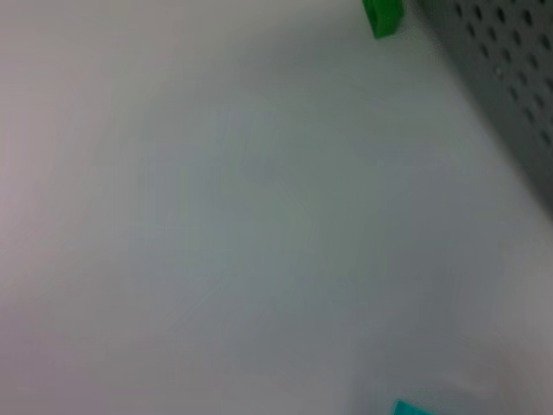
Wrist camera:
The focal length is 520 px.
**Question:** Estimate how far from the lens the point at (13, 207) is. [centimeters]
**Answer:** About 24.1cm.

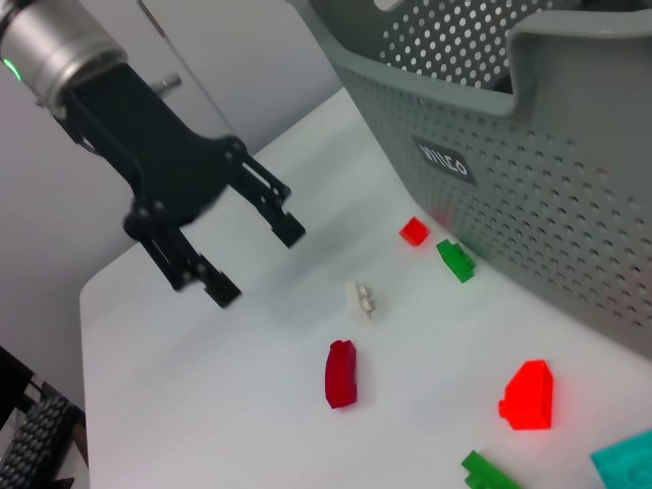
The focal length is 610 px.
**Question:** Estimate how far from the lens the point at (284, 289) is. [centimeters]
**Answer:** About 51.9cm.

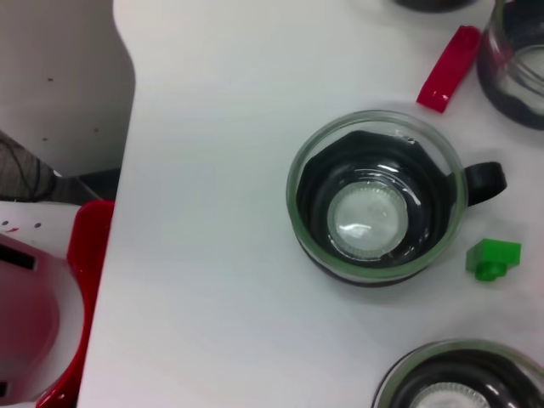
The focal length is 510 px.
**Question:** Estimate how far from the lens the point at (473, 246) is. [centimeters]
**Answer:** About 24.6cm.

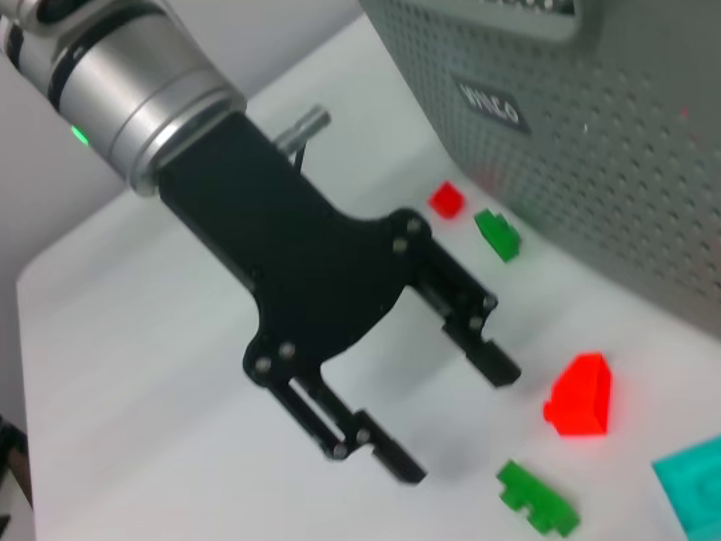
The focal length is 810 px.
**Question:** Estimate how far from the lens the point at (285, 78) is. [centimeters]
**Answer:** About 76.6cm.

